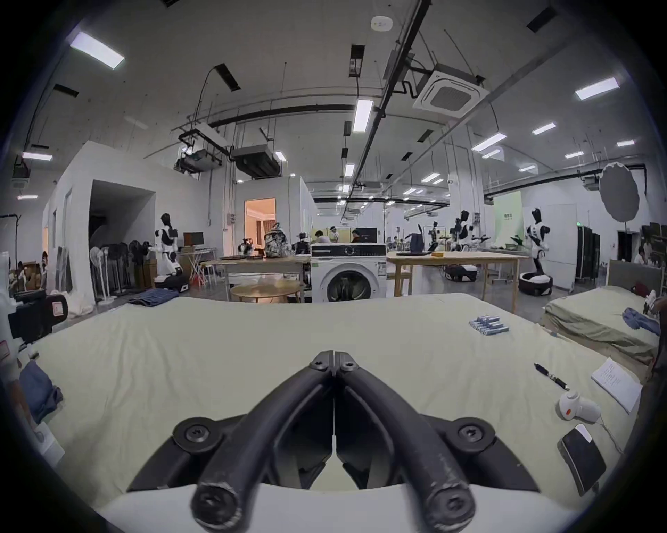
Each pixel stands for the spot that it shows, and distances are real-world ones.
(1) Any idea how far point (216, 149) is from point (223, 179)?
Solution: approx. 1.08 m
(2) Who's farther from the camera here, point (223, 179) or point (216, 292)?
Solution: point (223, 179)
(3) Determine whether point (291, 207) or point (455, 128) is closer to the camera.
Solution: point (455, 128)
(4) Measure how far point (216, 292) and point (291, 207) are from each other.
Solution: approx. 3.93 m
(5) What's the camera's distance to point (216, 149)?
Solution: approx. 4.94 m
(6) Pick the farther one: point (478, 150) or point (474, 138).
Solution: point (474, 138)
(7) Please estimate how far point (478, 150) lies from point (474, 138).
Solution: approx. 2.39 m
